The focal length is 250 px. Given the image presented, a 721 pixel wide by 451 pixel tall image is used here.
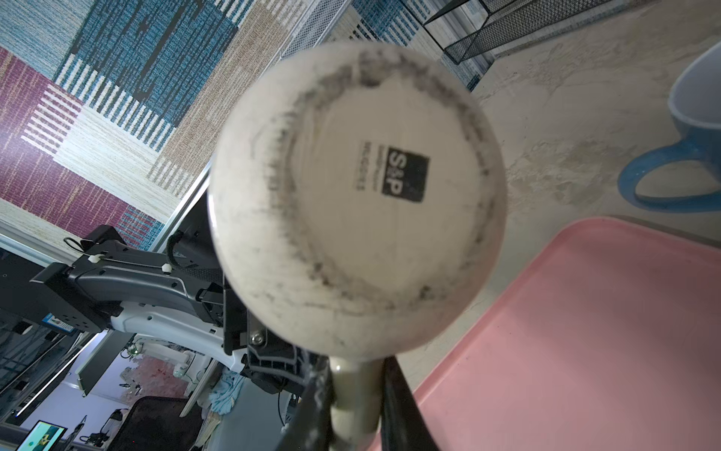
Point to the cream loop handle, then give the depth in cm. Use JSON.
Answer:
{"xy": [353, 386], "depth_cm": 6.6}

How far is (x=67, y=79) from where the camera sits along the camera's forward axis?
520 mm

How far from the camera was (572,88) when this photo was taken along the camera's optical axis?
376 mm

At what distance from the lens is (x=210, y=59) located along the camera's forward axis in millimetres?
567

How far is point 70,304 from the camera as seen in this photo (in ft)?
1.02

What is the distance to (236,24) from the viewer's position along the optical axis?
55.9 cm

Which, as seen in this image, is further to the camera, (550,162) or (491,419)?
(550,162)

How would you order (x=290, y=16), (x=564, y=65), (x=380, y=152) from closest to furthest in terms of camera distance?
(x=380, y=152) < (x=564, y=65) < (x=290, y=16)

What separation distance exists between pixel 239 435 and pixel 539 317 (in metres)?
0.71

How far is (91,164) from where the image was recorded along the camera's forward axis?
22.50 inches

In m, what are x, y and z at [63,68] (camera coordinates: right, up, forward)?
(-0.596, 0.292, 0.515)

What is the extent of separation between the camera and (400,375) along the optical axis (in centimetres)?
7.1

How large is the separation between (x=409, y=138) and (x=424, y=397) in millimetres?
326

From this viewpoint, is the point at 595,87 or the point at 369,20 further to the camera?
the point at 369,20

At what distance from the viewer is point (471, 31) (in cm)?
62.6

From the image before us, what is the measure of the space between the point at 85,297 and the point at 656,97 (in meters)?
0.71

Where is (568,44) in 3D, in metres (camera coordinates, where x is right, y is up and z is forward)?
(0.369, 0.288, 0.440)

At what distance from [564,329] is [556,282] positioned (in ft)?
0.14
